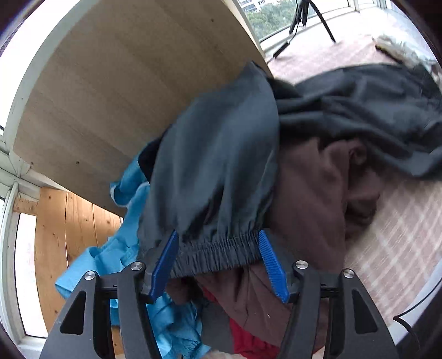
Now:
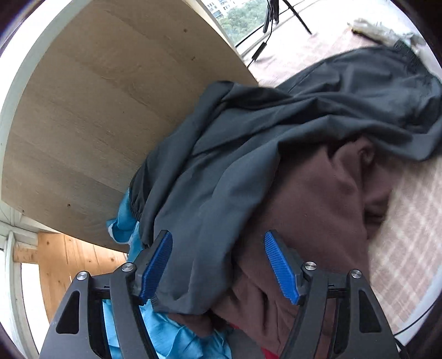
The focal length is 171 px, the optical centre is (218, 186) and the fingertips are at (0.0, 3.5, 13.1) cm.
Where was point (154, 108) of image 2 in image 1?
[171, 84]
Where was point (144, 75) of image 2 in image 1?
[166, 54]
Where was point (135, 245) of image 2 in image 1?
[133, 209]
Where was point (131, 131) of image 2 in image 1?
[147, 103]
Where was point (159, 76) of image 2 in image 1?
[181, 56]
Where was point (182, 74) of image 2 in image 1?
[203, 59]
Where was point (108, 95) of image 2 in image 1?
[130, 67]
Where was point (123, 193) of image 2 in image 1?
[131, 159]
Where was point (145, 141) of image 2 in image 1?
[158, 114]
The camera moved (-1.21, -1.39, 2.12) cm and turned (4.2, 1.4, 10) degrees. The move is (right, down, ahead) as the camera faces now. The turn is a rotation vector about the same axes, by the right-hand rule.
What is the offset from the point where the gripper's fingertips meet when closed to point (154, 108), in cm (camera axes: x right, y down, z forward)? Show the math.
Same point in image 1: (171, 84)
Lens distortion: too large to triangulate
Estimated depth ≈ 25.2 cm
Right of the camera ≈ -11.0 cm
Down from the camera ≈ -13.3 cm
From the fingertips = (right, down, depth) - fingertips = (-11.0, -13.3, 25.2) - (0.0, 3.5, 13.1) = (-11.0, -16.8, 12.1) cm
Between the fingers? no
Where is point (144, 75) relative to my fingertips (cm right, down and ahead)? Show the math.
Same point in image 1: (166, 54)
Lens distortion: too large to triangulate
Estimated depth ≈ 21.2 cm
Right of the camera ≈ -12.0 cm
Down from the camera ≈ -17.9 cm
From the fingertips = (right, down, depth) - fingertips = (-12.0, -17.9, 21.2) - (0.0, 3.5, 13.1) = (-12.0, -21.4, 8.1) cm
Between the fingers? no
